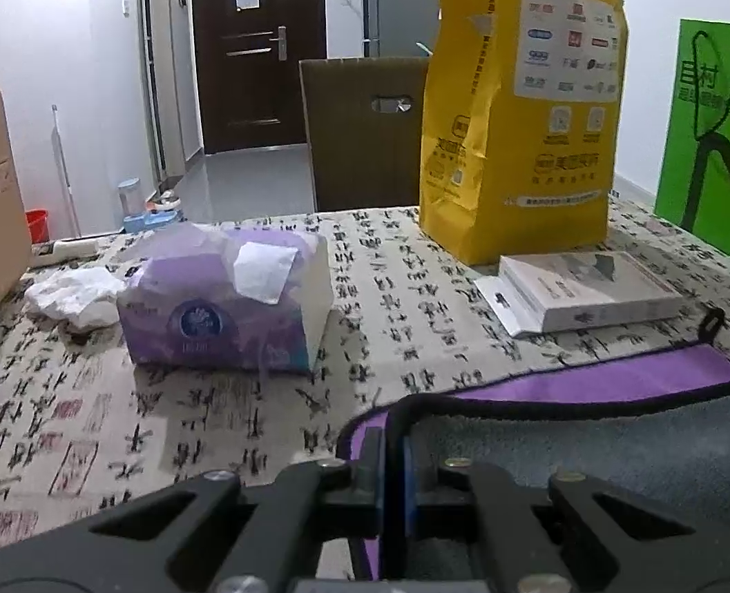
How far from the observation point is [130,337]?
12.97 inches

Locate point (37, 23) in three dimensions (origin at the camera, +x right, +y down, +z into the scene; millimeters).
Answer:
(-1684, -1395, 1964)

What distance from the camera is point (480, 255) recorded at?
1.518 feet

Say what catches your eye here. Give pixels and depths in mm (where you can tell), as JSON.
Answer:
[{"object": "towel", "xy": [674, 466]}, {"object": "tissue box", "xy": [225, 302], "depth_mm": 308}, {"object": "white flat box", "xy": [592, 290], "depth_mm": 369}, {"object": "yellow paper bag", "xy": [526, 94], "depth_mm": 384}]

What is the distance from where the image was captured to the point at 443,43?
43.5cm

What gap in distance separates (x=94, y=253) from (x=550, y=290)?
0.48 meters

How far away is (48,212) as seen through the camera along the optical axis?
2.40 m

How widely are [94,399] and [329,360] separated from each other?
0.17 m

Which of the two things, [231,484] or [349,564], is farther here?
[349,564]

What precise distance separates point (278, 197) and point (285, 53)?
1748 millimetres

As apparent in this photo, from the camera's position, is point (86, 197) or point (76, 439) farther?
point (86, 197)

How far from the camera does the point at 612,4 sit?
36.2 cm

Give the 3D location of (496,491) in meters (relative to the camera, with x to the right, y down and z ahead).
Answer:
(0.023, 0.035, 0.087)

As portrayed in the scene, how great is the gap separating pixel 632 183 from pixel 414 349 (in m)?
1.30

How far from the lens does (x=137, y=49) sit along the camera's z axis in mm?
2766

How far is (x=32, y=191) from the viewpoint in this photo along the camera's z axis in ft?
7.64

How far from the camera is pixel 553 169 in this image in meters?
0.42
